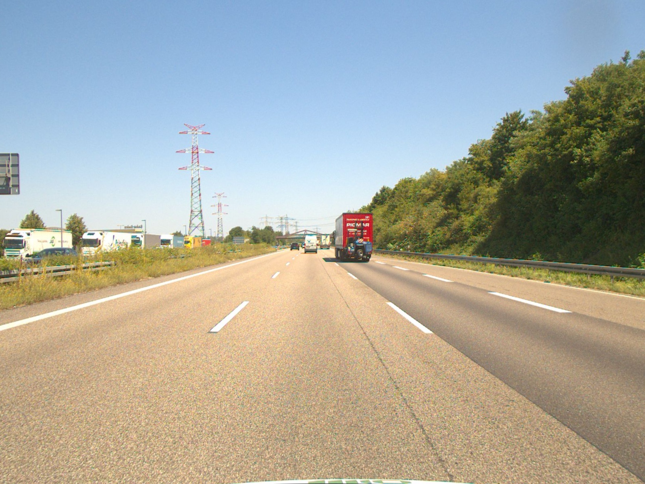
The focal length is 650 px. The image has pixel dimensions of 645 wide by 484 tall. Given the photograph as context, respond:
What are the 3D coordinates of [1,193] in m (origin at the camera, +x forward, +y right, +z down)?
(49.24, -24.23, -3.49)

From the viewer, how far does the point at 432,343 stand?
10.1 m

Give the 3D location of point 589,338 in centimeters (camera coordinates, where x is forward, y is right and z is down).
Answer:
(1061, 435, 150)

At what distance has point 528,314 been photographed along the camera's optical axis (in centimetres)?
1398

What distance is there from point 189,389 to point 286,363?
1.77m

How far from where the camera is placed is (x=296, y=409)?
602 centimetres

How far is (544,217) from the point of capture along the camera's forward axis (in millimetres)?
40480

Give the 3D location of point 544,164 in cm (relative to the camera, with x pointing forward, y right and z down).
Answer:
(4023, 1376, -459)

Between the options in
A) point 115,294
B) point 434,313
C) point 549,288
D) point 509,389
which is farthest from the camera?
point 549,288

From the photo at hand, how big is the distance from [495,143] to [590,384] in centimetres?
6160

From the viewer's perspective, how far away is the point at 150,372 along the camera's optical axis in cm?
771

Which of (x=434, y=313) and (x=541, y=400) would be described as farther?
(x=434, y=313)

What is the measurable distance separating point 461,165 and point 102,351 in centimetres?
6852

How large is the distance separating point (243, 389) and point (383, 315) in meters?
7.53

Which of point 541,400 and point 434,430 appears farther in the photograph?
point 541,400

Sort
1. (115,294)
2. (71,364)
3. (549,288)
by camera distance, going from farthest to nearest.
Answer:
(549,288)
(115,294)
(71,364)

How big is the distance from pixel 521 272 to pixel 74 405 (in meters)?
28.3

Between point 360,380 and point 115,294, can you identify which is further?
point 115,294

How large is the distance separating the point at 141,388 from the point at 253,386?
46.2 inches

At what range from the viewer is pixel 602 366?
8.26m

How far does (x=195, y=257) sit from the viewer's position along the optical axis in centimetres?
4269

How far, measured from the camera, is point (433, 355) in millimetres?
9001

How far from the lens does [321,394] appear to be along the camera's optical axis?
21.8 feet
